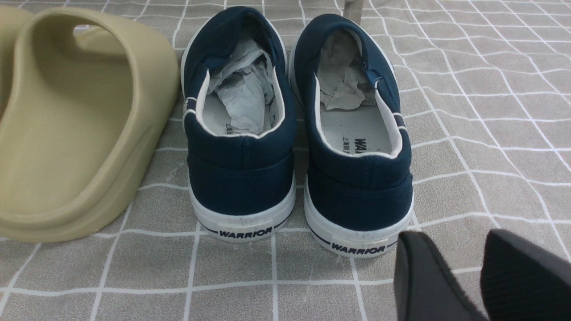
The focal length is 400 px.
the navy canvas slip-ons at (243,178) depth (from camera) (centimeters) = 22.3
the surface at (392,148) camera depth (centimeters) = 22.2
est. distance the surface at (349,98) to the navy canvas slip-ons at (243,178) (centimeters) = 10.9
additional distance the surface at (485,152) beyond the surface at (283,152) (centimeters) = 10.0
the surface at (274,244) distance from lens (centimeters) = 25.8
